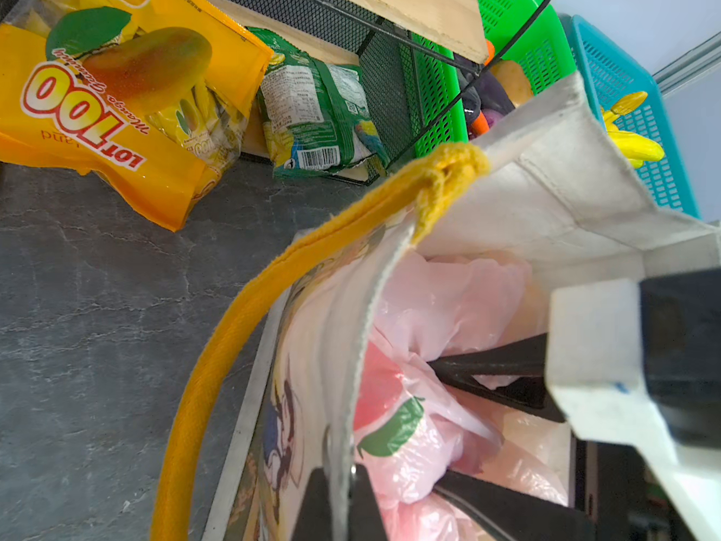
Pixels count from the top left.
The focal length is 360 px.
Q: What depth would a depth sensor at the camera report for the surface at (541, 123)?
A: 0.131 metres.
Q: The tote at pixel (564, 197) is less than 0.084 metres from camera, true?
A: No.
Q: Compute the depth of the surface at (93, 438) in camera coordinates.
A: 0.218 metres.
